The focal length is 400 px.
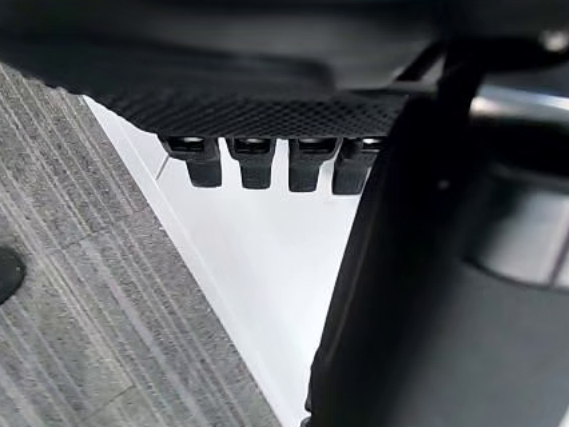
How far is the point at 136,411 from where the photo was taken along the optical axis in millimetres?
536

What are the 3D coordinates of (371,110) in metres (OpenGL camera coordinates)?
(0.016, 0.018, -0.074)

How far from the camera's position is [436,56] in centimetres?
5.0

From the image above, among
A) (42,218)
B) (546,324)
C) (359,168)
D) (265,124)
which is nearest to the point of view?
(546,324)

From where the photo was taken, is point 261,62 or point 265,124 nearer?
point 261,62

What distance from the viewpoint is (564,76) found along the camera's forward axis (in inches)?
1.76

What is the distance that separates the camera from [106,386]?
1.733 feet

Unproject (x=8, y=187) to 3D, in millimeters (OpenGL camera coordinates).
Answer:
(-366, 34, -530)

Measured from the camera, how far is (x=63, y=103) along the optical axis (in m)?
0.57

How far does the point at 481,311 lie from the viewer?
41 mm

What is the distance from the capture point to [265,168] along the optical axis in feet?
0.46

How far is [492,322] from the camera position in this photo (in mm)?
41

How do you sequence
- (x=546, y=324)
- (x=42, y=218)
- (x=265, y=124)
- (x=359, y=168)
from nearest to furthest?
(x=546, y=324) → (x=265, y=124) → (x=359, y=168) → (x=42, y=218)

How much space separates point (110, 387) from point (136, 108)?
565 mm

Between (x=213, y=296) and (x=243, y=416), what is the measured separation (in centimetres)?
20.2

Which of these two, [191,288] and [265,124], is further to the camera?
[191,288]

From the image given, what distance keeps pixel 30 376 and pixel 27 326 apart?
66 mm

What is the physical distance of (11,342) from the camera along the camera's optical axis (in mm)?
497

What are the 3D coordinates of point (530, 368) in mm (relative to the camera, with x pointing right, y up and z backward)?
(27, -17, -42)

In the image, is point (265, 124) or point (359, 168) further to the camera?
point (359, 168)

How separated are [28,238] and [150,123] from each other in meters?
0.54

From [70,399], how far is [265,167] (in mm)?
537
